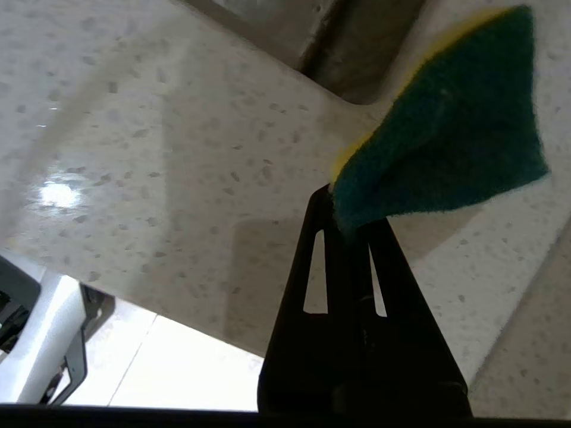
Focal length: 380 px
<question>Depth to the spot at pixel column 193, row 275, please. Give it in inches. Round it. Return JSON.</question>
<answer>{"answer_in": 6}</answer>
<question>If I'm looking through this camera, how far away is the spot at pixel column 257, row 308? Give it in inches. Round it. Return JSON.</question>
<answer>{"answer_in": 6}</answer>
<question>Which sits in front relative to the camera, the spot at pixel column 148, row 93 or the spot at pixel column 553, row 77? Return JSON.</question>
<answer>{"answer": "spot at pixel column 148, row 93"}</answer>
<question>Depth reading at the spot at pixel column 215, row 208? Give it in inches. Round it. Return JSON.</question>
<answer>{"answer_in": 6}</answer>
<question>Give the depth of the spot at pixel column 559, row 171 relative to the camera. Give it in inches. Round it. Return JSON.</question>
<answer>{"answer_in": 6}</answer>
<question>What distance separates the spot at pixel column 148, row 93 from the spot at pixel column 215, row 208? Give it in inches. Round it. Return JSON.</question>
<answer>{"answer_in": 2}</answer>
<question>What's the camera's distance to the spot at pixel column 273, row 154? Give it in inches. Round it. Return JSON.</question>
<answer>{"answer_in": 6}</answer>
